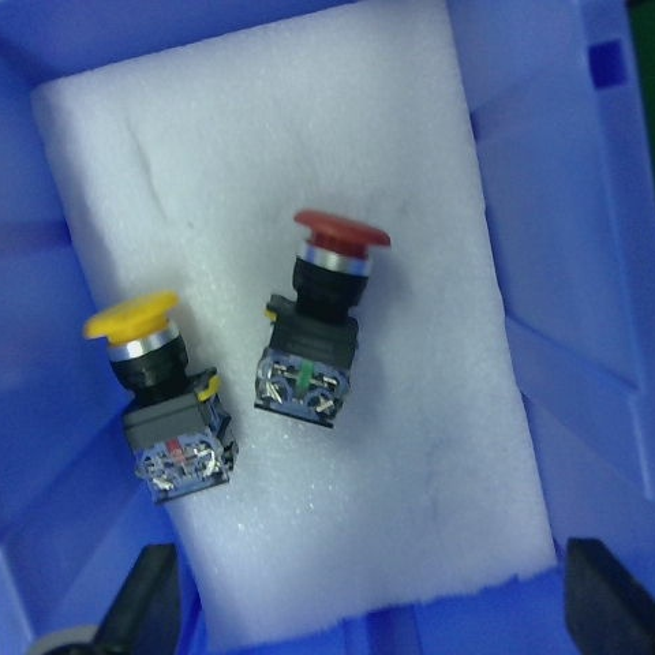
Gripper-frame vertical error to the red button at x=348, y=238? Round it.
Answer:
up: 0.08 m
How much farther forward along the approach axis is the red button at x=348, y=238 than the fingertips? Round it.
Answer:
0.08 m
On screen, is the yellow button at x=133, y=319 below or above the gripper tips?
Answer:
above
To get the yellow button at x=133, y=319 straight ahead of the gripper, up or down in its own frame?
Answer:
up
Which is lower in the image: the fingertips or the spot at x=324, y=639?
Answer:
the spot at x=324, y=639
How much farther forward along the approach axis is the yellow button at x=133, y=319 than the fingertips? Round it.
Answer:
0.08 m
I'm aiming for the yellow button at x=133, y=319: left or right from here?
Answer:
left
